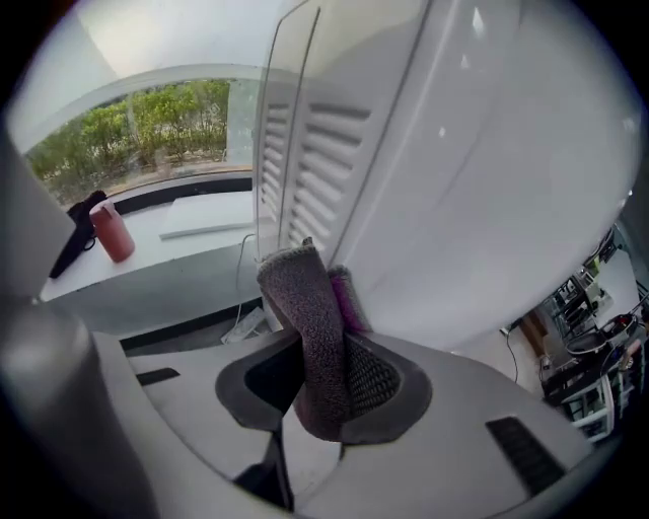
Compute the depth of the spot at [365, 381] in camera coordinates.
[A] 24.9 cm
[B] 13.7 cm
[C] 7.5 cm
C

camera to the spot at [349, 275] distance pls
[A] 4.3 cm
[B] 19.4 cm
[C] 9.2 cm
C

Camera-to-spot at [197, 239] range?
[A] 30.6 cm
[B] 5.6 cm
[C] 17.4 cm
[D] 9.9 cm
A

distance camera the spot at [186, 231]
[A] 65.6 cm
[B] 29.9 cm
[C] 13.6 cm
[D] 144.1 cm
B

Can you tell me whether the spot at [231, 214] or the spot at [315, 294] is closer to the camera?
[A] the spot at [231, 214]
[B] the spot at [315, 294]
B

